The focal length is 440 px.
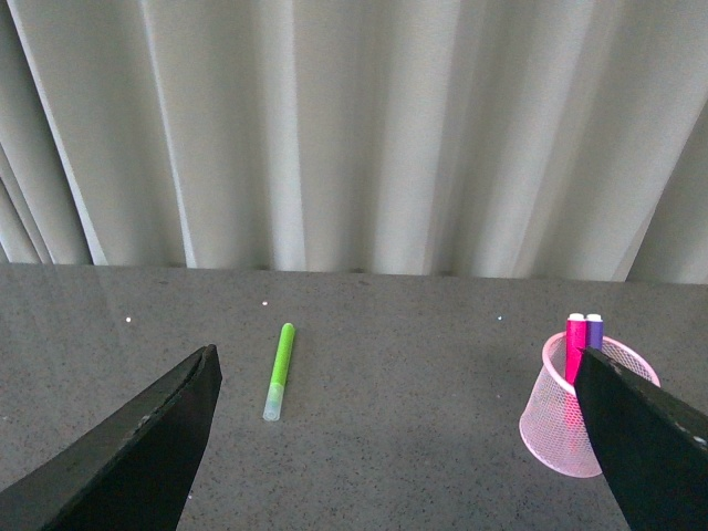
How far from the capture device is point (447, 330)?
0.554 m

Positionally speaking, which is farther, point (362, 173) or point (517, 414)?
point (362, 173)

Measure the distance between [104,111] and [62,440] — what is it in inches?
15.00

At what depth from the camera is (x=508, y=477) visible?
15.11 inches

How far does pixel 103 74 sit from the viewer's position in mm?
517

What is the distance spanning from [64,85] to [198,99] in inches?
5.81

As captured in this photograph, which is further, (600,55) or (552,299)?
(552,299)

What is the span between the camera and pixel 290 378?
471 mm

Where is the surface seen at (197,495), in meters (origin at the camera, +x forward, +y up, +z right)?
(0.357, -0.182, -0.127)

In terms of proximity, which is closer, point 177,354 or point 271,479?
point 271,479

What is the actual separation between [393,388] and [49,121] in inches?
19.76

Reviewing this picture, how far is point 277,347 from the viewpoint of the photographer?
51.2 centimetres

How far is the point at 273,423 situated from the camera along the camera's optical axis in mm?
421

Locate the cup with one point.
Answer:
[564,420]

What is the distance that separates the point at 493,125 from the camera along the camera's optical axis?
569 millimetres

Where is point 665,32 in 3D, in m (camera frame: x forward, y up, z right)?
(0.494, 0.270, 0.353)

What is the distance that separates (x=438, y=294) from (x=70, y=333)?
1.539ft

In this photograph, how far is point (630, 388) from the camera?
0.271ft
